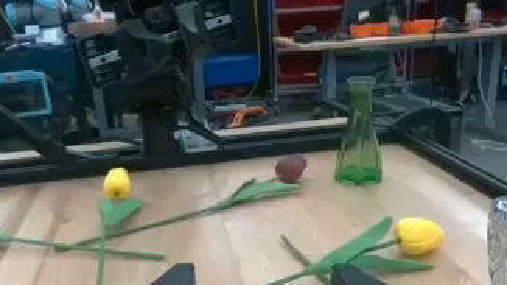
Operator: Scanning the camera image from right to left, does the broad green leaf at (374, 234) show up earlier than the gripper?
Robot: yes
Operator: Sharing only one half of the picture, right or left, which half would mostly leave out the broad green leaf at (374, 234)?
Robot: left
